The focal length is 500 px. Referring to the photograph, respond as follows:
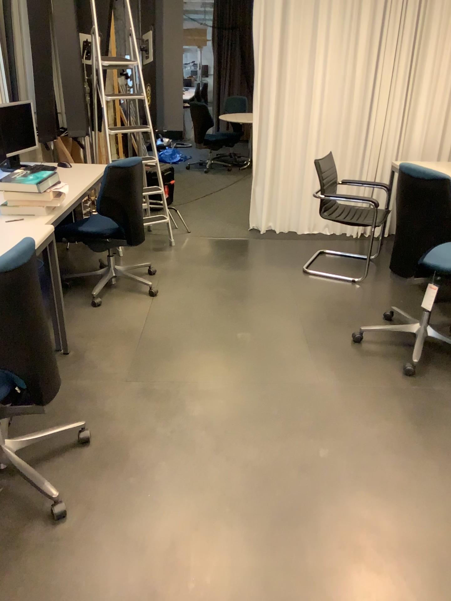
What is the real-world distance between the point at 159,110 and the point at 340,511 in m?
3.42

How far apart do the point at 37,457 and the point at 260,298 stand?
188cm

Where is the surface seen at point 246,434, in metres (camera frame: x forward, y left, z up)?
(2.18, -0.10, -0.61)

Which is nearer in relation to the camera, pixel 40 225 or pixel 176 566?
pixel 176 566

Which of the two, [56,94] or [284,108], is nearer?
[56,94]

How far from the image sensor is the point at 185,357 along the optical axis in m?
2.75

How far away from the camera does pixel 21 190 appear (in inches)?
103

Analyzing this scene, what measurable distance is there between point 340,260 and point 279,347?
1.52 metres

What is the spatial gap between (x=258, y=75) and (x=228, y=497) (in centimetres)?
352

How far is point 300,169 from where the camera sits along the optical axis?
450 cm

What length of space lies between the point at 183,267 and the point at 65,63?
1.76 meters

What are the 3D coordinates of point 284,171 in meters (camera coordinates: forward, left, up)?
(4.52, -0.54, 1.11)

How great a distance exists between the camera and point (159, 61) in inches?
158

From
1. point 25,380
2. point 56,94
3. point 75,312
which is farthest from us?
point 56,94

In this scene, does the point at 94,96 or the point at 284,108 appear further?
the point at 284,108

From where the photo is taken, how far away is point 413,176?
2.42 metres

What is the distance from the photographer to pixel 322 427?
2223mm

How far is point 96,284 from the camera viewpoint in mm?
3375

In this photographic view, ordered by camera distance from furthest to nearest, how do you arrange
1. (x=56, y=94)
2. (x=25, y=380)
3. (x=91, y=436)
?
1. (x=56, y=94)
2. (x=91, y=436)
3. (x=25, y=380)

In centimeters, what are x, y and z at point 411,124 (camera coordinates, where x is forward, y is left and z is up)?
(430, -161, 147)

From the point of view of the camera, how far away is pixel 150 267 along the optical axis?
3.88 meters

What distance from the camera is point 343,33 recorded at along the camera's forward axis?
4.07m

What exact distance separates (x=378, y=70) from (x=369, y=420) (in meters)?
3.15
